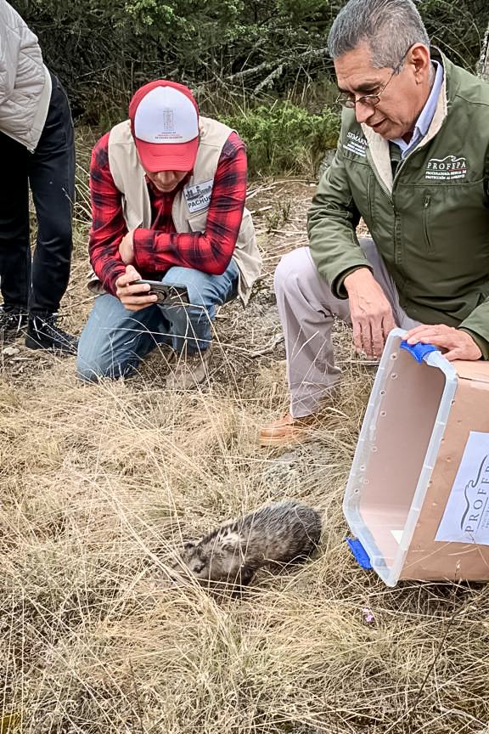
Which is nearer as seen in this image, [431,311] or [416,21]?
[416,21]

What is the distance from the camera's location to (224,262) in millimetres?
4016

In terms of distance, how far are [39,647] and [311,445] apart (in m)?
1.38

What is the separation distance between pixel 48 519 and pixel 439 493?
1501mm

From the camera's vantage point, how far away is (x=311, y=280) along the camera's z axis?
3.30m

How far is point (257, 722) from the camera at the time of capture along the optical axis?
224cm

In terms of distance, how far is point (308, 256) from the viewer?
3.33m

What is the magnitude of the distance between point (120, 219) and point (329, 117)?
3181 mm

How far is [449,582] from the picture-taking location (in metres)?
2.54

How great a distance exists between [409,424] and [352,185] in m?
0.98

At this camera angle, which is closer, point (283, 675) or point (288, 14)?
point (283, 675)

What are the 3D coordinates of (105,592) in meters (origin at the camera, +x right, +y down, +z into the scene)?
(-0.46, 0.75, 2.72)

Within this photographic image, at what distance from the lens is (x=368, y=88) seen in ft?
8.61

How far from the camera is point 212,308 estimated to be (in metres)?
4.12

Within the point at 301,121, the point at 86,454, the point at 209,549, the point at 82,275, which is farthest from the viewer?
the point at 301,121

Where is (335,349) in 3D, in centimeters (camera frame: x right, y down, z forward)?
(47, -9, 425)

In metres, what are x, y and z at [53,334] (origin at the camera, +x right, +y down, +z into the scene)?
(-1.06, -0.18, 4.57)

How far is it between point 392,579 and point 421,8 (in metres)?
5.60

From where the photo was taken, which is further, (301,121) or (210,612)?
(301,121)

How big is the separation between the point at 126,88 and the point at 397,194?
17.9ft

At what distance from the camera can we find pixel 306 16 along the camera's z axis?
6.98 m

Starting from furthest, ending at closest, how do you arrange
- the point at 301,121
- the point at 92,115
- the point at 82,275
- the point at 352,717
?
1. the point at 92,115
2. the point at 301,121
3. the point at 82,275
4. the point at 352,717

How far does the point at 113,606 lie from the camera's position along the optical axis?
265 centimetres
